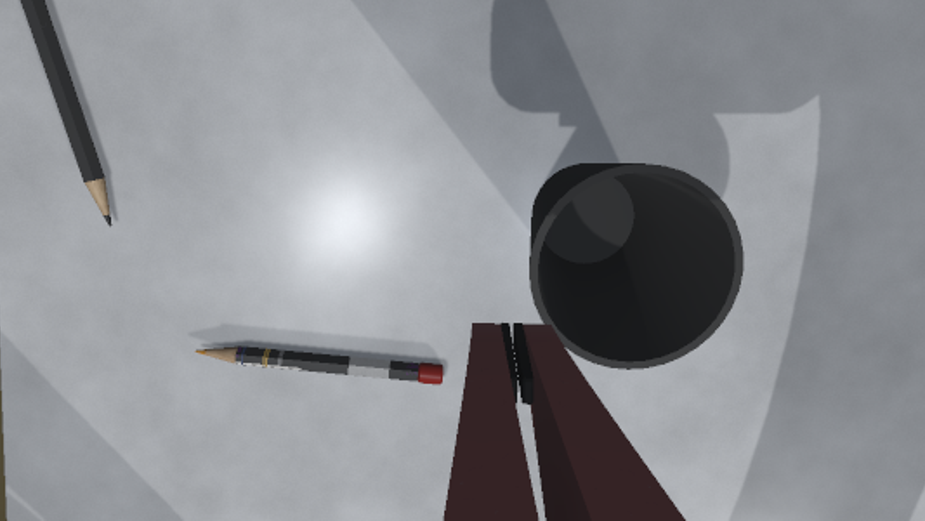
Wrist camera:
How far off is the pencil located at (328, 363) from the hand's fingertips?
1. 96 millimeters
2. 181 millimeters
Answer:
2.
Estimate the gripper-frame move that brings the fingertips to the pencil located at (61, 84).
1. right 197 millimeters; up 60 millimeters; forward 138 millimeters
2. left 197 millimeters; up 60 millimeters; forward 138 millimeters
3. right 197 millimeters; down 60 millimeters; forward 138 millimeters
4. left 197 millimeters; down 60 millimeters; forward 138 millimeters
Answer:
2.
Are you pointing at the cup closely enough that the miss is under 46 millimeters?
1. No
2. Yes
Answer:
1.
